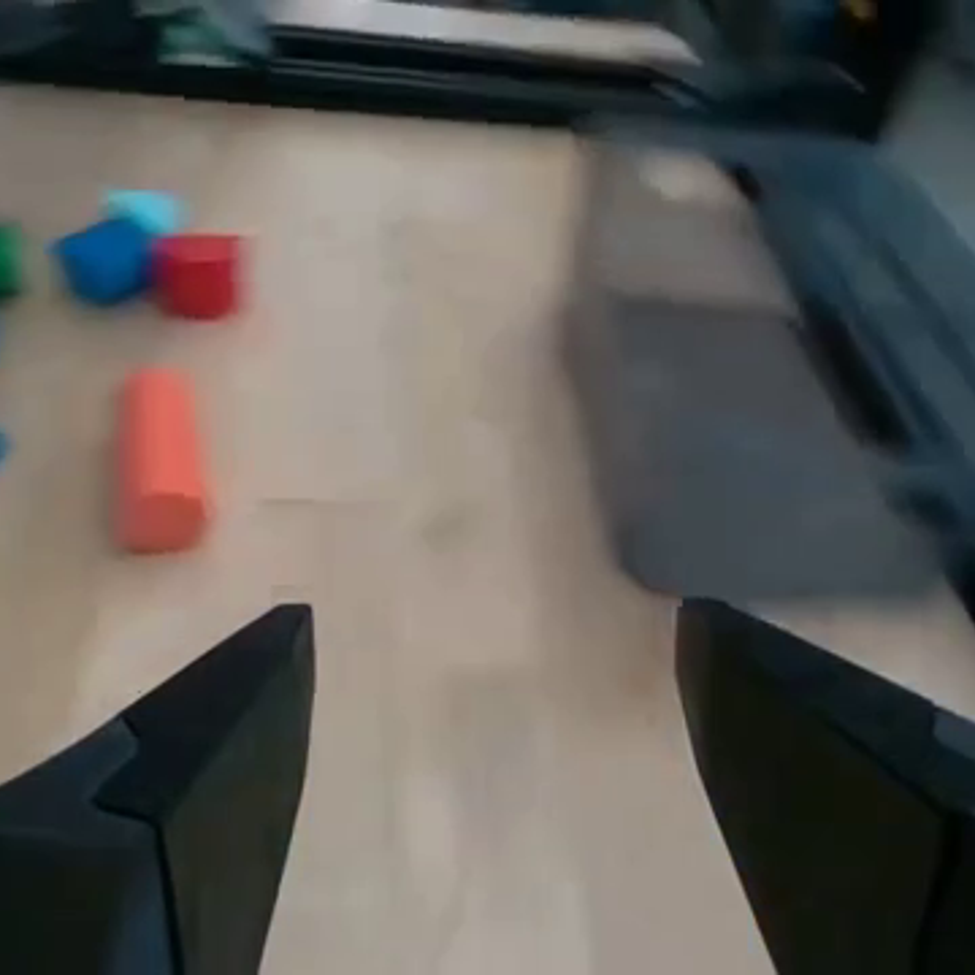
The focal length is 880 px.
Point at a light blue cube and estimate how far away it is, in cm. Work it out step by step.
Pixel: (150, 207)
Endpoints: (106, 212), (182, 212)
Apparent size = 182 - 106 = 76 px
Real size ≈ 3.2 cm
Depth = focal length * real size / apparent size = 880 * 3.2 / 76 = 37.1 cm
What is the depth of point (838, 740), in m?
0.071
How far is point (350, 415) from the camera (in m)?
0.348
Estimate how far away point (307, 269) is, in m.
0.410
